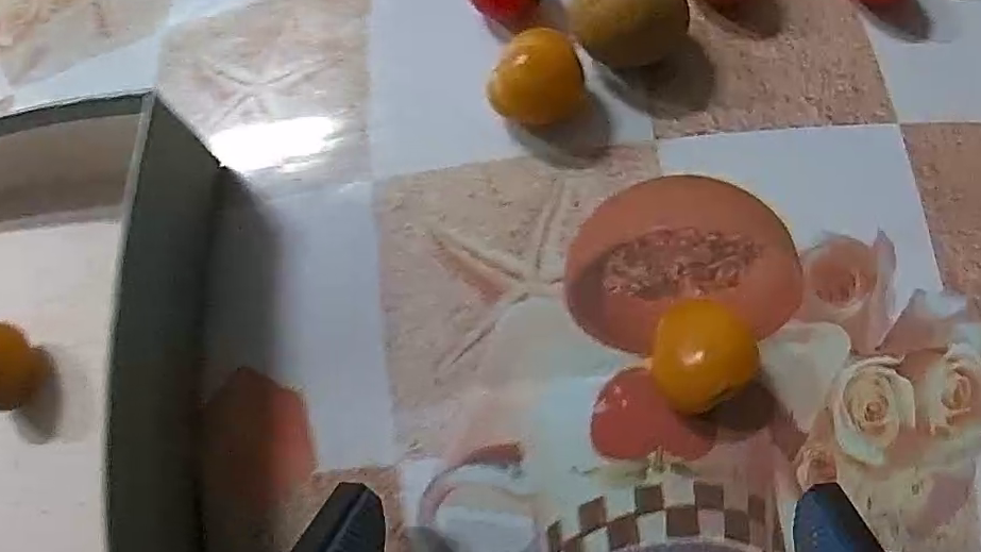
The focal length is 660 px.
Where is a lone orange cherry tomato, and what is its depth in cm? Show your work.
Pixel: (705, 357)
Opposite edges: (670, 304), (730, 397)
Apparent size = √((730 - 670)² + (397 - 304)²) = 111 px
True size ≈ 2.2 cm
Depth = focal length × true size / apparent size = 660 × 2.2 / 111 = 13.1 cm
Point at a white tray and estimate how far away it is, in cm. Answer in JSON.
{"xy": [152, 272], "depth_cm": 11.2}
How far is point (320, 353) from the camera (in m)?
0.14
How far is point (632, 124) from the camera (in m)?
0.15
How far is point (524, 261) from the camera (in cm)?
14.1
